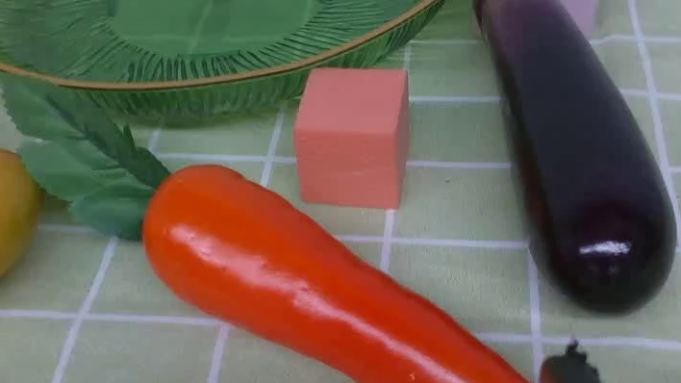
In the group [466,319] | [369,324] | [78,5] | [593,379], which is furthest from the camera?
[78,5]

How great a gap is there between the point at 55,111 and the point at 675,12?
26.0 cm

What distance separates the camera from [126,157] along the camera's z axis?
0.943 feet

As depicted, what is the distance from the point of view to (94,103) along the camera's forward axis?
12.69 inches

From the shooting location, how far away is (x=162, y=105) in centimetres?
32.1

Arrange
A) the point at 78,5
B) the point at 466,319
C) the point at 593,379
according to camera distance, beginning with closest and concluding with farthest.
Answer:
the point at 593,379
the point at 466,319
the point at 78,5

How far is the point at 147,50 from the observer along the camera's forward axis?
0.39m

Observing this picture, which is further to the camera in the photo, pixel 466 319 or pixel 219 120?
pixel 219 120

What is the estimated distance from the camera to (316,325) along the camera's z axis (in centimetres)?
24.4

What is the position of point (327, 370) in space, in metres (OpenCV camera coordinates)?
(-0.004, 0.054, 0.259)

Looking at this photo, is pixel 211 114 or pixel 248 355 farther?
pixel 211 114

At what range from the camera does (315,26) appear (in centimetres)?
39.3

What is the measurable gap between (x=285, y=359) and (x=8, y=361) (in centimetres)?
8.7

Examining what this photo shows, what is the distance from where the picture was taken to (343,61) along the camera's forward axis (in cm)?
32.3

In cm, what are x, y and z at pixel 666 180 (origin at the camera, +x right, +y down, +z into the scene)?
(11.3, -0.4, 30.7)

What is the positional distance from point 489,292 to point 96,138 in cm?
13.7

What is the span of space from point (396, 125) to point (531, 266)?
63mm

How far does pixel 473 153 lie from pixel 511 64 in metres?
0.04

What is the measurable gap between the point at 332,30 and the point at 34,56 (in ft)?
0.43

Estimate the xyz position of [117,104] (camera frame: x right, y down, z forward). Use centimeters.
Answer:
(-8.2, -3.2, 32.1)

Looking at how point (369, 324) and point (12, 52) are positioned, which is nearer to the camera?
point (369, 324)

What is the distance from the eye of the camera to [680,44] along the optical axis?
0.36 meters

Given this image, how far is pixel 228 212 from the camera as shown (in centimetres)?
25.8
